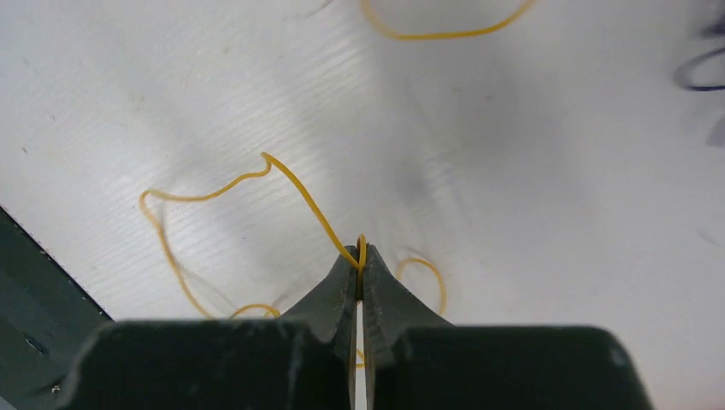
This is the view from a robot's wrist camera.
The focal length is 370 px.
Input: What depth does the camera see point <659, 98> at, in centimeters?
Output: Approx. 18.2 cm
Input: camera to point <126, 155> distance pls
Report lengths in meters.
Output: Approx. 0.209 m
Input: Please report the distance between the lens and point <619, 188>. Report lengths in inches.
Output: Approx. 7.9 in
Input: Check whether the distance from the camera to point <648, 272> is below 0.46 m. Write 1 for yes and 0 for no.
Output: 1
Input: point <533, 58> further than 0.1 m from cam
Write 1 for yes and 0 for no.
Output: 1
